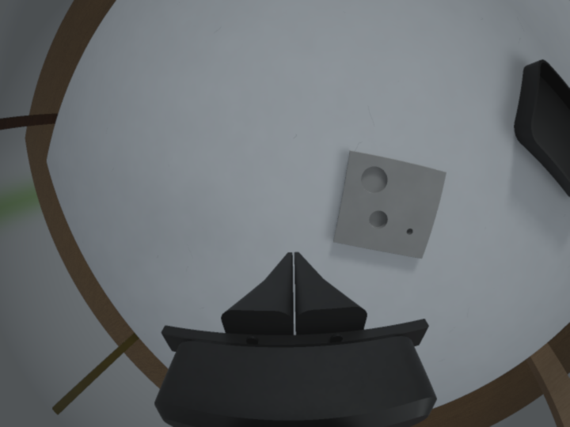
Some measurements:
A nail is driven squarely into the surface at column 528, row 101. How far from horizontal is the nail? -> 0°
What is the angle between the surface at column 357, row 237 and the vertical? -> 90°
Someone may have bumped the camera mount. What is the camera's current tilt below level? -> 68°
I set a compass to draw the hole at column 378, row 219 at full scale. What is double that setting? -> 0.02 meters
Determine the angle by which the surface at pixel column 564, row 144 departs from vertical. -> 90°
